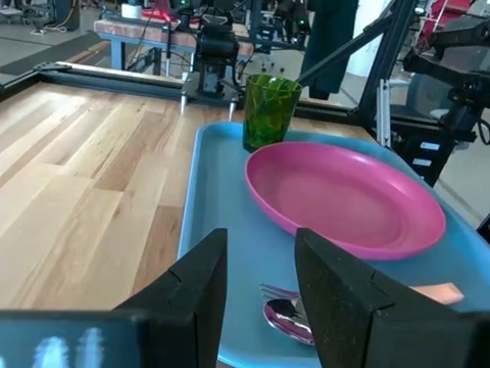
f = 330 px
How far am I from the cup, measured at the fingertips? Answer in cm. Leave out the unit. 41.6
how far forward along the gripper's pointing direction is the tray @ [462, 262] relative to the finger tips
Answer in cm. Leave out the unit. 23.1
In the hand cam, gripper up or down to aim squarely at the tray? down
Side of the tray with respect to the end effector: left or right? right
